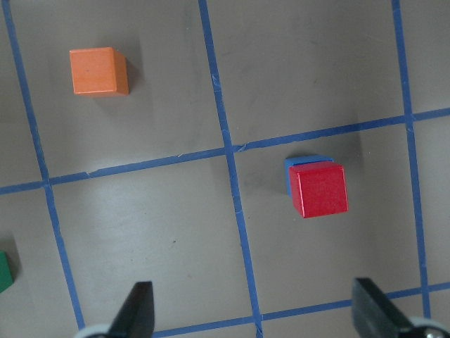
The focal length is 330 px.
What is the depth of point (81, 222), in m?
0.441
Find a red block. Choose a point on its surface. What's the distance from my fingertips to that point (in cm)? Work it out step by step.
Where the fingertips would meet: pixel (251, 289), depth ≈ 16.0 cm
Red block: pixel (318, 183), depth ≈ 33.4 cm
Forward = object depth - fingertip depth = 33.4 - 16.0 = 17.4 cm
Right of the fingertips ≈ 8.1 cm
Down from the fingertips ≈ -4.3 cm
Straight-line distance = √(forward² + right² + down²) = √(17.4² + 8.1² + (-4.3)²) = 19.7 cm
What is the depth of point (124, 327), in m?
0.110
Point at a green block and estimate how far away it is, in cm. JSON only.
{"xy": [5, 274], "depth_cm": 43.9}
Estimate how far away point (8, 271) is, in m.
0.445
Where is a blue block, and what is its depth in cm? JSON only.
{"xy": [304, 160], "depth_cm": 39.3}
